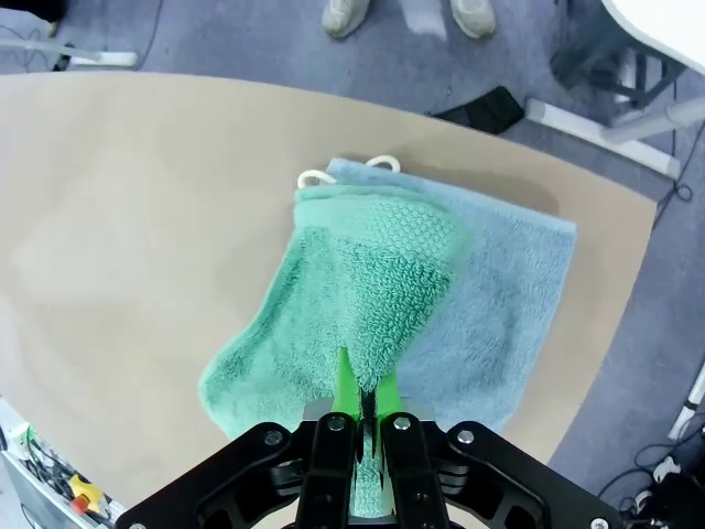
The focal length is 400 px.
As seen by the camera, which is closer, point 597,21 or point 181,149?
point 181,149

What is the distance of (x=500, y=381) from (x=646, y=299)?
43.19 inches

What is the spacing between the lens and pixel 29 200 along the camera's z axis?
39.9 centimetres

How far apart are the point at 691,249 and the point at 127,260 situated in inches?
55.28

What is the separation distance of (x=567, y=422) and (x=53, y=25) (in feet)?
8.330

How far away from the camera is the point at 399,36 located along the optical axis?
104.8 cm

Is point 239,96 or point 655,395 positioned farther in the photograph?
point 655,395

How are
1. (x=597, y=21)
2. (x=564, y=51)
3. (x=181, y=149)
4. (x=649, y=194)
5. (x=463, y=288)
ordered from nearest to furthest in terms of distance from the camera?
(x=463, y=288)
(x=181, y=149)
(x=597, y=21)
(x=564, y=51)
(x=649, y=194)

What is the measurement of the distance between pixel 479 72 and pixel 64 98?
1.033 meters

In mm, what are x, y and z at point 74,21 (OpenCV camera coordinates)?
(-1431, -1286, 1367)

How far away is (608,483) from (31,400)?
5.669ft

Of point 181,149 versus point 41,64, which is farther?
point 41,64

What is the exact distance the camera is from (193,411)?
0.373 meters

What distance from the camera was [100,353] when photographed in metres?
0.402

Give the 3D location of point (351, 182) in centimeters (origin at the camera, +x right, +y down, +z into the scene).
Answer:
(-0.2, -6.3, 27.2)

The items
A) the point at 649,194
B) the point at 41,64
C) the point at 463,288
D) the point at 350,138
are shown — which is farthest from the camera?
the point at 41,64

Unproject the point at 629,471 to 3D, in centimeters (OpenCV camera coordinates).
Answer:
(102.1, 73.4, 109.8)

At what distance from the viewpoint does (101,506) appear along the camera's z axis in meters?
0.673

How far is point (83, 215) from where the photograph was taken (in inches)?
14.55

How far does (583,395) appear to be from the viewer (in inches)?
10.54

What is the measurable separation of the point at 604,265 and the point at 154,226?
381 mm

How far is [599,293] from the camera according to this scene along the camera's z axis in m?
0.253

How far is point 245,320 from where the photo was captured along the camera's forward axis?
1.092ft
